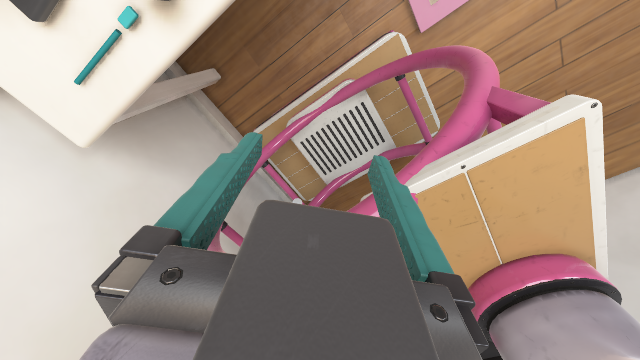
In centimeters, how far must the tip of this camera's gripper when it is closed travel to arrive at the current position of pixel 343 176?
93.8

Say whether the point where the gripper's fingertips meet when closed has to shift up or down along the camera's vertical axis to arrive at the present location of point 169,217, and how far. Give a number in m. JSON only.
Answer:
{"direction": "down", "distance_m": 0.032}

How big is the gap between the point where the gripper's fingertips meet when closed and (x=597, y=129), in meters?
0.280

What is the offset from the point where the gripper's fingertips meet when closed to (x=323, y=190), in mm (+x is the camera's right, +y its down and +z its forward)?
(19, 70, 930)

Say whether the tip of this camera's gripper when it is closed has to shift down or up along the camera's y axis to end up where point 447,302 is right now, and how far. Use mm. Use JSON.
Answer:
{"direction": "down", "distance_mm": 52}

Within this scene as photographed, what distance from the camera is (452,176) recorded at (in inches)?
9.98

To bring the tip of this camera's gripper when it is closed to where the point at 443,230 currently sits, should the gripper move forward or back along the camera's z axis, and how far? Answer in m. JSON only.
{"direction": "forward", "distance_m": 0.127}

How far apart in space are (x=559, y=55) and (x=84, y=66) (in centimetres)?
171.1

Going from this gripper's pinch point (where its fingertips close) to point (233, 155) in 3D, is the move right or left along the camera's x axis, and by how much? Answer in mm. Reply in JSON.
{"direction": "left", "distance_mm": 46}

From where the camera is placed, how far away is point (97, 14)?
38.9 cm

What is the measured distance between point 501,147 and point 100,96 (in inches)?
27.18

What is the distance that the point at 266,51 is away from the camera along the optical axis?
42.07 inches

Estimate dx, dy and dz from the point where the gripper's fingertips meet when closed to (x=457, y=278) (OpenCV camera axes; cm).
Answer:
(5.1, 5.4, -8.7)

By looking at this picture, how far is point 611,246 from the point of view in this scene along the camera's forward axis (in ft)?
3.784

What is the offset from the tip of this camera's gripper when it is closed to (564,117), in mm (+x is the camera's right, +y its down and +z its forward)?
(235, -41, 48)

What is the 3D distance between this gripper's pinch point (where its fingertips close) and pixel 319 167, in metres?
0.915

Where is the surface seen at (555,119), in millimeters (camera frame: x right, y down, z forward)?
(226, -58, 217)

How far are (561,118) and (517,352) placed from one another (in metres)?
0.287

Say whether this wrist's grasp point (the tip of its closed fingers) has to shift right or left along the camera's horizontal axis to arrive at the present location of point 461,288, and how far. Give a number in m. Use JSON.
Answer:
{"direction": "right", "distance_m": 0.050}

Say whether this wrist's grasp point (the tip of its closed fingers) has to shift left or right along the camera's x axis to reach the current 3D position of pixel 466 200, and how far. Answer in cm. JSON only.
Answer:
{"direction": "right", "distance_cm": 17.6}
